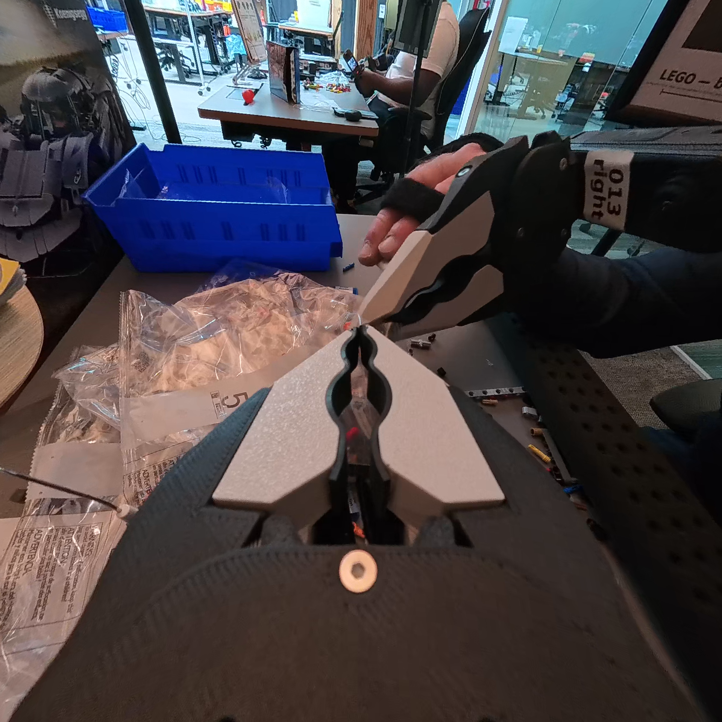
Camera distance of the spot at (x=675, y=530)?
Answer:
About 236mm
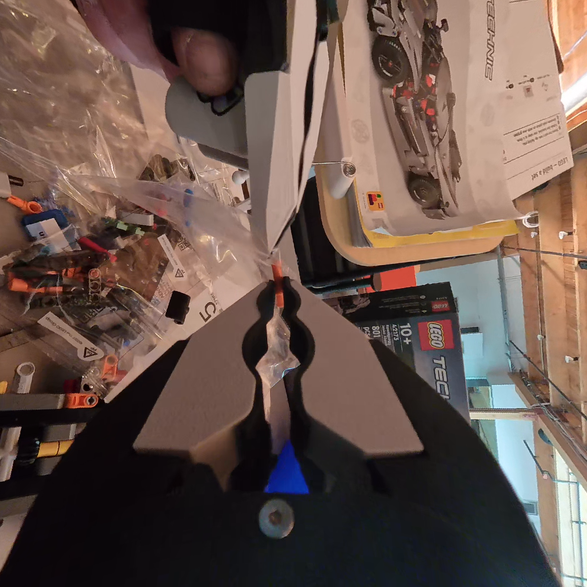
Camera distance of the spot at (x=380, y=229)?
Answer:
About 247mm
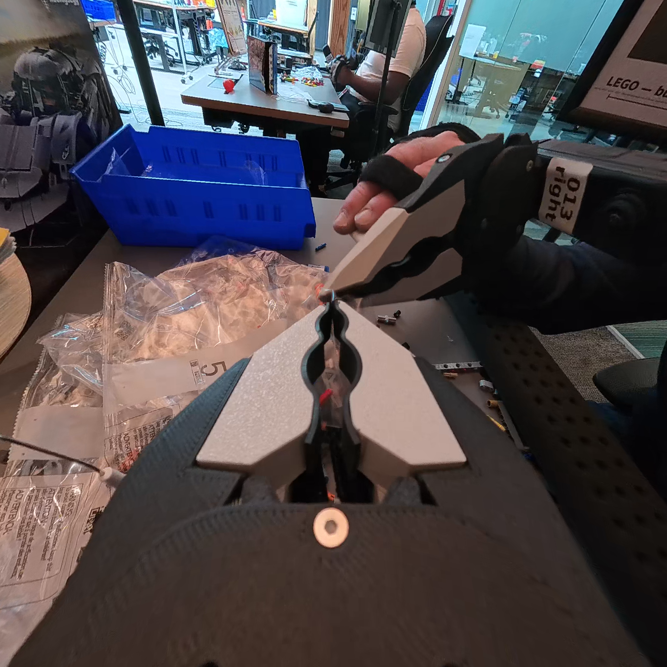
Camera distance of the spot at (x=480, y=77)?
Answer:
About 3312mm
